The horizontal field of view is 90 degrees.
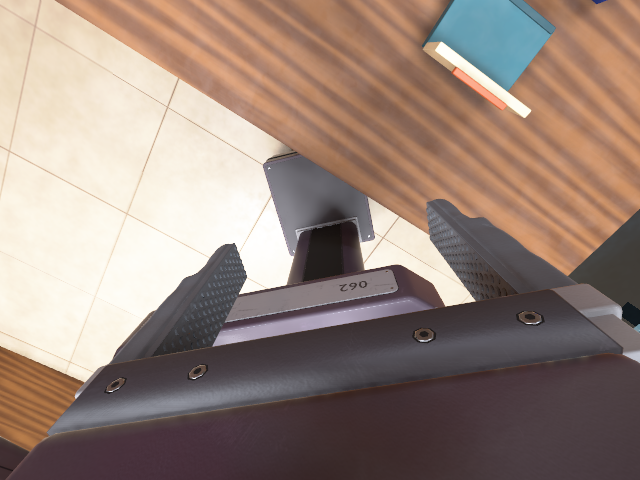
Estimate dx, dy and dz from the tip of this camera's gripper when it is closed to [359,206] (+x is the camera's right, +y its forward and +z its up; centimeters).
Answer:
(16.0, 115.5, 14.2)

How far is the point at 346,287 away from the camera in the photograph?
1.254 ft

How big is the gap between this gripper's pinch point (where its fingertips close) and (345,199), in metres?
1.163

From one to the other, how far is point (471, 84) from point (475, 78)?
0.014m

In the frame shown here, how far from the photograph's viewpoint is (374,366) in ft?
0.200

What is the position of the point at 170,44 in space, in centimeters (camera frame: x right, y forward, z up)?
(-29.7, 63.1, 38.8)

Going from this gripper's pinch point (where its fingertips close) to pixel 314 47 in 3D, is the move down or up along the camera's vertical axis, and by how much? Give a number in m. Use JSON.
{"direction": "up", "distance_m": 0.378}

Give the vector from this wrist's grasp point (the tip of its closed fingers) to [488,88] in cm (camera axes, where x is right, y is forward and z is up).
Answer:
(25.1, 30.1, 23.3)

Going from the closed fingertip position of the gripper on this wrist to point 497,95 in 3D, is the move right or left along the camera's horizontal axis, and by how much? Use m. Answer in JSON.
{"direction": "right", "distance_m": 0.267}

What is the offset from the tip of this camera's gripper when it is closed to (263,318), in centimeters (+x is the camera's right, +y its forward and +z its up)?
(-7.2, 18.1, -8.9)

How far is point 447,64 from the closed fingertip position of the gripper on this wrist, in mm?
493

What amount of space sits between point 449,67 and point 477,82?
0.311 feet

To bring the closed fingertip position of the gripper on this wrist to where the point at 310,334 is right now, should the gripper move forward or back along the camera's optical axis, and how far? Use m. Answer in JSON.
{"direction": "back", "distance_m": 0.111}

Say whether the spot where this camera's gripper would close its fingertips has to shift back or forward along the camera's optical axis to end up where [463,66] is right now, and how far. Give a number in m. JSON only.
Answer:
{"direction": "forward", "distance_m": 0.291}

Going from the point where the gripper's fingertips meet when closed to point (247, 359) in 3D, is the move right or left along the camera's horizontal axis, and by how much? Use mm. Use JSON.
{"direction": "left", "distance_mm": 23}

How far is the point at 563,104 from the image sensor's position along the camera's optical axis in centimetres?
64.5

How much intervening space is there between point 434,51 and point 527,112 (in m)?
0.174

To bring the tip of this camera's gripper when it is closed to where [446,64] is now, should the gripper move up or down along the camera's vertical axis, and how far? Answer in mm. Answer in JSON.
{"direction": "up", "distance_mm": 297}

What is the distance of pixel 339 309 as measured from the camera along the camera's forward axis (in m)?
0.349

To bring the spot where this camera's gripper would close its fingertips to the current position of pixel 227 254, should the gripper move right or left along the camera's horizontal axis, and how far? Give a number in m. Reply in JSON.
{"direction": "left", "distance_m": 0.057}
